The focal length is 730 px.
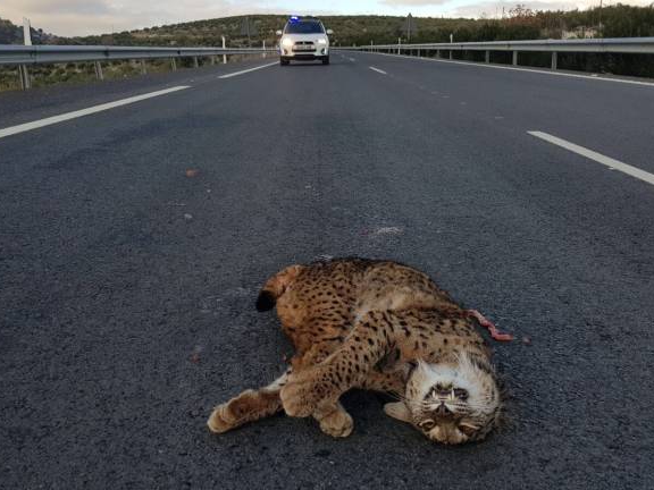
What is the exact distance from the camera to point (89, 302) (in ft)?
9.56

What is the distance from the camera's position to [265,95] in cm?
1257

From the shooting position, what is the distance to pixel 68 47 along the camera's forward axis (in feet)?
50.6

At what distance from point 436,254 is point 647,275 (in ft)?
3.09

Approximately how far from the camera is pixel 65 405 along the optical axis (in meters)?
2.14

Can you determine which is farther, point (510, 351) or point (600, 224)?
point (600, 224)

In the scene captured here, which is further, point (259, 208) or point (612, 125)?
point (612, 125)

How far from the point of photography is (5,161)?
19.0ft

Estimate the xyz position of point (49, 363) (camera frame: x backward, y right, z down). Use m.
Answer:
(-2.40, -0.91, 0.39)

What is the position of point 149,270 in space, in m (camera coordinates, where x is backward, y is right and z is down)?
(-3.29, -0.80, 0.12)

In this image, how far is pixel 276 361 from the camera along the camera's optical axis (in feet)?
8.00

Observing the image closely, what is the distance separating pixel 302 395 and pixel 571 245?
2.15 m

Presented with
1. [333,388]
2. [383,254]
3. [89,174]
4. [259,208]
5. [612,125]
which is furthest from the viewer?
[612,125]

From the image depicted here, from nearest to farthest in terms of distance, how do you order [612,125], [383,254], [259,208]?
1. [383,254]
2. [259,208]
3. [612,125]

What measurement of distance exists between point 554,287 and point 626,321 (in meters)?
0.41

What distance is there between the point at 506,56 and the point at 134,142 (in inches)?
930

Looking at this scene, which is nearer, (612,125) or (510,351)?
(510,351)

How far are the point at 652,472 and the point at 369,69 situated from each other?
22.5 meters

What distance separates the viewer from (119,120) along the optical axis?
8.52 m

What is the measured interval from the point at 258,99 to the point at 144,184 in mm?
7016

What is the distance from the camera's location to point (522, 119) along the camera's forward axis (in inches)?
343

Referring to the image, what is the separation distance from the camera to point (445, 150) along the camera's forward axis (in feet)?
21.6

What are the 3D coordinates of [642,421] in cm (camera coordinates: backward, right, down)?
(-206, 89, 50)
